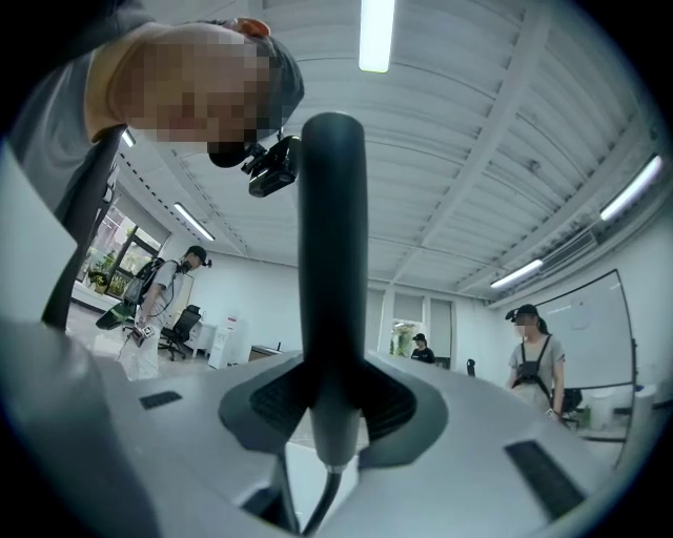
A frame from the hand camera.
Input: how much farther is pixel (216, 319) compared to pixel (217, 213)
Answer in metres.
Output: 0.54 m.
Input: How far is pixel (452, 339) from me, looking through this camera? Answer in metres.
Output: That's 3.07 m.
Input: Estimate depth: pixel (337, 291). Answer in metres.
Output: Roughly 0.06 m.
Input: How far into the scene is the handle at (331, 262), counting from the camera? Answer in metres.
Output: Around 0.06 m.
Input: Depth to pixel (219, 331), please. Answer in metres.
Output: Maybe 2.64 m.
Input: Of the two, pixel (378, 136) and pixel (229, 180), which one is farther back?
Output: Pixel (229, 180), I'd say.
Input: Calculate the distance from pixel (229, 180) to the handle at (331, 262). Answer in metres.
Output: About 2.70 m.
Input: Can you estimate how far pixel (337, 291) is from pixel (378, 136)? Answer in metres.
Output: It's about 1.71 m.
